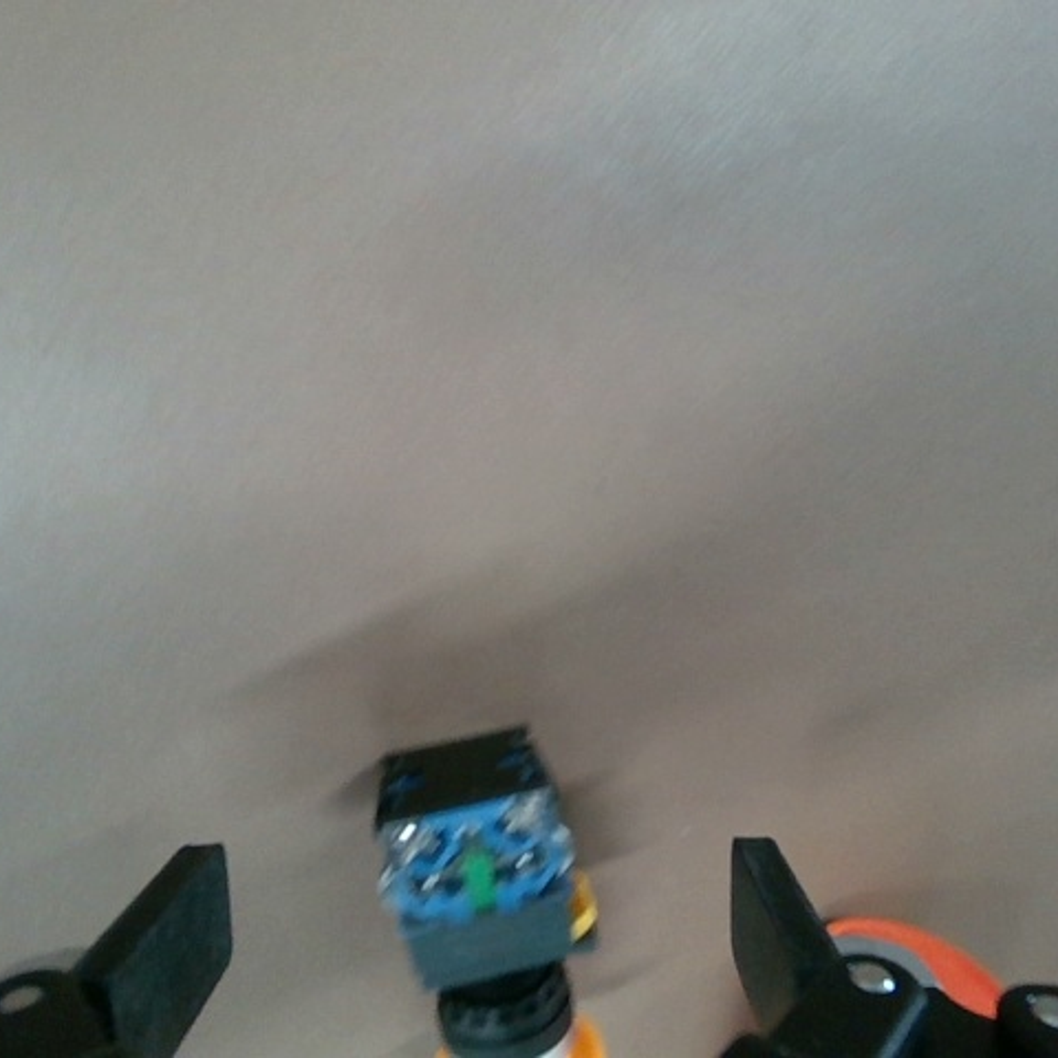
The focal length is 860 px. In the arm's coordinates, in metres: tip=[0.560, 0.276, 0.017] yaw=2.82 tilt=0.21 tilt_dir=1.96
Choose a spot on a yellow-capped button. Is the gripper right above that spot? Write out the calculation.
Yellow-capped button: pixel (481, 865)
Spot straight below the gripper: (484, 861)
Error right in the picture ≈ -0.001 m
Error up in the picture ≈ 0.002 m
Picture right, in the arm's axes = (cos(yaw), sin(yaw)) = (cos(2.82), sin(2.82)) = (-0.949, 0.316)
Picture up, in the arm's axes = (-sin(yaw), cos(yaw)) = (-0.316, -0.949)
Move = error right × picture right + error up × picture up = -0.001 × (-0.949, 0.316) + 0.002 × (-0.316, -0.949) = (0.000, -0.002) m
New position = tip + move = (0.560, 0.276) + (0.000, -0.002) = (0.560, 0.274) m
Distance to move = √(0.000² + (-0.002)²) = 0.002 m
Lined up (within 0.02 m)? 0.002 < 0.02, so yes
